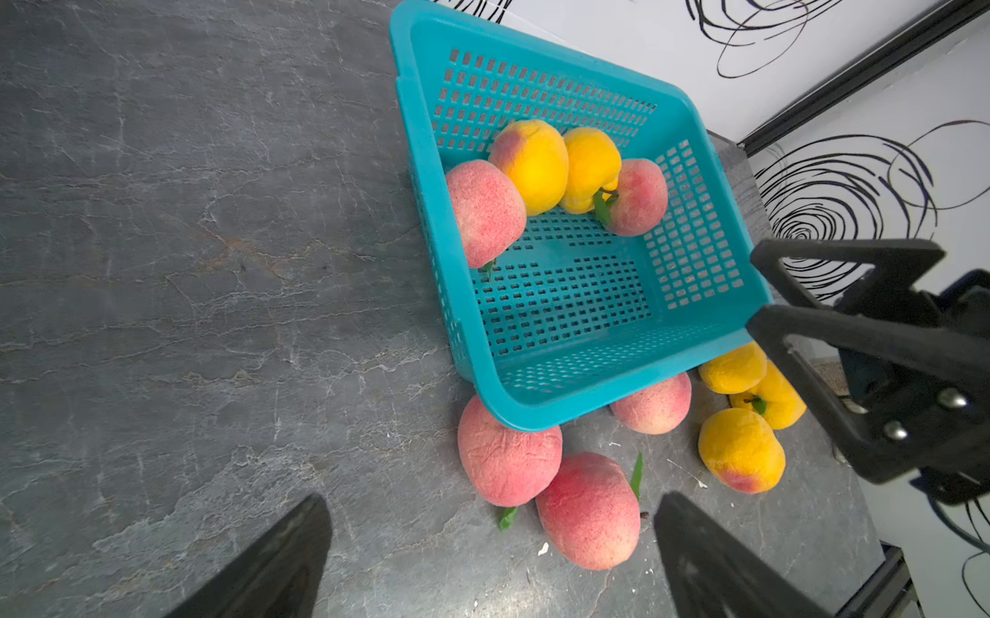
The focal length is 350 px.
Tell me how much farther the gripper must advance to line up with the teal basket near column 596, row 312.
[1] 435 mm [2] 169 mm [3] 271 mm [4] 105 mm
Answer: [3] 271 mm
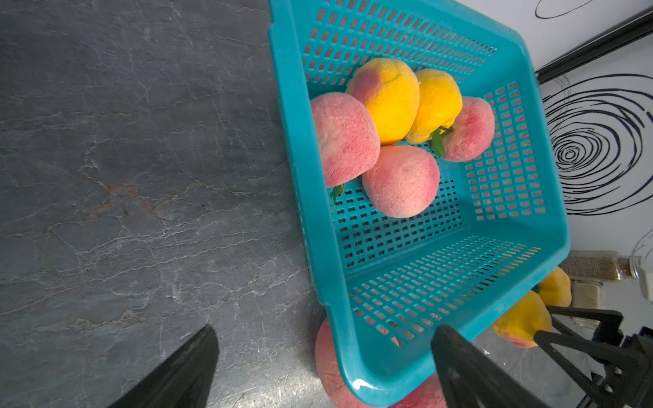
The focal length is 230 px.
Tell me how much farther the gripper must advance to line up with the pink peach near column 345, row 129.
[1] 318 mm [2] 186 mm [3] 109 mm [4] 64 mm
Answer: [3] 109 mm
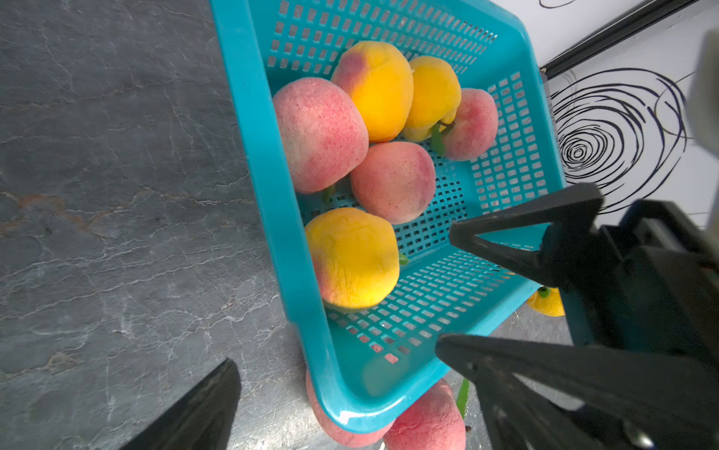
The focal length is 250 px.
Tell me how much farther the gripper must advance to line up with the teal basket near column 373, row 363.
[1] 8 mm [2] 78 mm [3] 36 mm [4] 17 mm
Answer: [3] 36 mm
